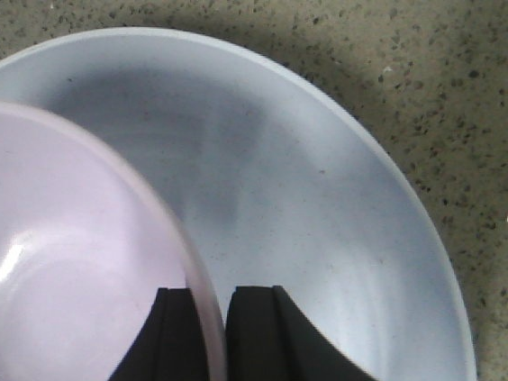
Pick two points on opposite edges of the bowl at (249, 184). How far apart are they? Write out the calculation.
Physical size ~ 17.5 cm
Edge pixels: (63, 36), (474, 364)
Size in the image = sqrt((474 - 63)**2 + (364 - 36)**2) = 526 px
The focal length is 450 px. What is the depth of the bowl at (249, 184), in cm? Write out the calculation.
Depth = focal length * physical size / size in the image = 450 * 17.5 / 526 = 15.0 cm
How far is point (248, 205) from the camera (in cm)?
17.1
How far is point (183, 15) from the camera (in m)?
0.187
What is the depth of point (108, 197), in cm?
13.9
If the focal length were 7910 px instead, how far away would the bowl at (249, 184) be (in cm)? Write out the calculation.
Depth = focal length * physical size / size in the image = 7910 * 17.5 / 526 = 263.2 cm
